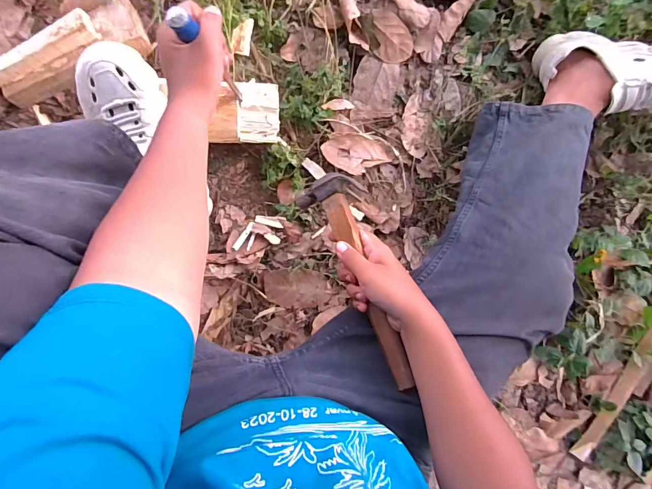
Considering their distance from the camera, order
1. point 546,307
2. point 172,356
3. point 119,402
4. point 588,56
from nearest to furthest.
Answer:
point 119,402
point 172,356
point 546,307
point 588,56

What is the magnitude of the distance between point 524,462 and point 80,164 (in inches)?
21.72

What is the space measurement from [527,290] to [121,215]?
44.0 centimetres

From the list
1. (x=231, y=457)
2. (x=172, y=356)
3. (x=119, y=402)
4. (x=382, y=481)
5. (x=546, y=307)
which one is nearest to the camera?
(x=119, y=402)

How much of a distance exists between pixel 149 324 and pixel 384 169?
55.8cm

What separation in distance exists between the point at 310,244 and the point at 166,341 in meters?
0.458

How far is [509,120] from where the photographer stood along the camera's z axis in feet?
2.187

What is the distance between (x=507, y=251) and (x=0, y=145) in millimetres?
550

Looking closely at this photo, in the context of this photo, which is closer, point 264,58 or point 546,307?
point 546,307

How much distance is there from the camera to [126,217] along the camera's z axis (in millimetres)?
313

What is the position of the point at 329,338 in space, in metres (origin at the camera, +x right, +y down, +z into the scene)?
(0.004, 0.114, 0.486)

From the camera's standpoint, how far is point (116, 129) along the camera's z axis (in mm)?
495

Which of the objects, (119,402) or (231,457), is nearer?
(119,402)

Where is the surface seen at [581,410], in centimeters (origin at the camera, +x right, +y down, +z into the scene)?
(53.4, 34.8, 82.5)

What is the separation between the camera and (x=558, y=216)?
0.562 m

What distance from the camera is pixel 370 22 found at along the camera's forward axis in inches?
26.19

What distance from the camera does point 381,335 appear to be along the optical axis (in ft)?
1.600

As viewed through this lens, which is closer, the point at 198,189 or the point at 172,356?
the point at 172,356

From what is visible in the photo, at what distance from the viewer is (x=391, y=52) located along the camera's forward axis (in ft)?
2.293

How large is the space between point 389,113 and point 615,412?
0.759 m

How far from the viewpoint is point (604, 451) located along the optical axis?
83.7 centimetres

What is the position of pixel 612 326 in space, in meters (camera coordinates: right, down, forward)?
(0.582, 0.167, 0.803)

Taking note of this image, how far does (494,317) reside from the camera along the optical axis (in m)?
0.483
